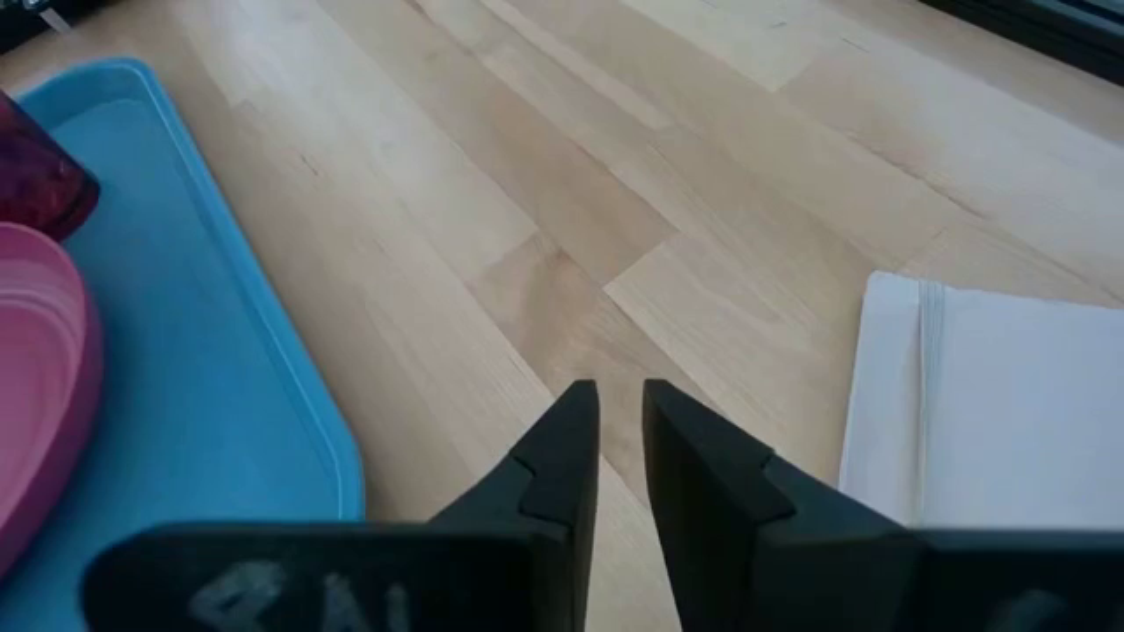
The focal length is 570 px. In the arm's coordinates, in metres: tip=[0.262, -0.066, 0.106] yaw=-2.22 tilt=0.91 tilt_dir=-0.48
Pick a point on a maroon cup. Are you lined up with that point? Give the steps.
Maroon cup: at (36, 167)
Spot straight below the gripper: (653, 515)
Error right in the image: about -0.337 m
Error up in the image: about 0.197 m
Image right, in the arm's axes = (cos(yaw), sin(yaw)) = (cos(-2.22), sin(-2.22)) = (-0.605, -0.797)
Image up, in the arm's axes = (-sin(yaw), cos(yaw)) = (0.797, -0.605)
Move = error right * image right + error up * image up = -0.337 * (-0.605, -0.797) + 0.197 * (0.797, -0.605) = (0.361, 0.149) m
Goal = tip + move = (0.262, -0.066) + (0.361, 0.149) = (0.623, 0.083) m
Length of the move = sqrt(0.361^2 + 0.149^2) = 0.391 m
Lined up (within 0.02 m)? 0.391 >= 0.02, so no
